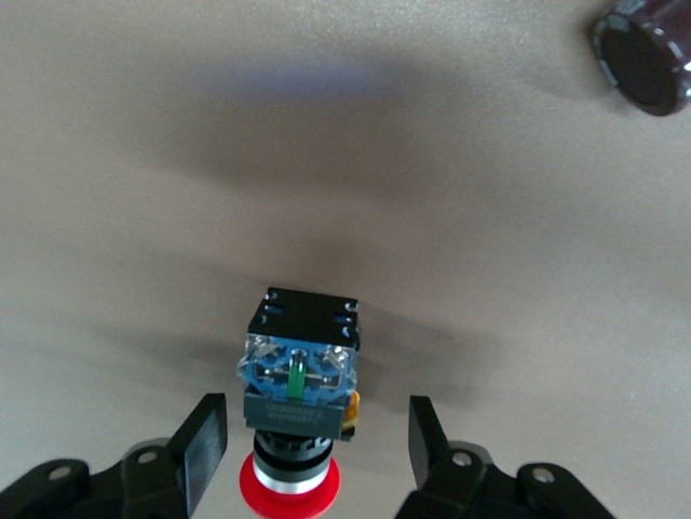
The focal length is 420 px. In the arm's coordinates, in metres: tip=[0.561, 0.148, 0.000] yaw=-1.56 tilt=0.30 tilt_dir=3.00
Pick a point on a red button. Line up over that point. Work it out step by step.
Red button: at (298, 407)
Spot straight below the gripper: (320, 413)
Gap right in the image ≈ -0.004 m
Gap up in the image ≈ 0.025 m
Image right, in the arm's axes = (cos(yaw), sin(yaw)) = (cos(-1.56), sin(-1.56)) = (0.011, -1.000)
Image up, in the arm's axes = (-sin(yaw), cos(yaw)) = (1.000, 0.011)
Move = gap right · image right + gap up · image up = -0.004 · (0.011, -1.000) + 0.025 · (1.000, 0.011) = (0.025, 0.004) m
Goal = tip + move = (0.561, 0.148) + (0.025, 0.004) = (0.586, 0.152) m
Distance to move = √(0.025² + 0.004²) = 0.025 m
Lined up before moving (within 0.02 m)? 0.025 ≥ 0.02, so no
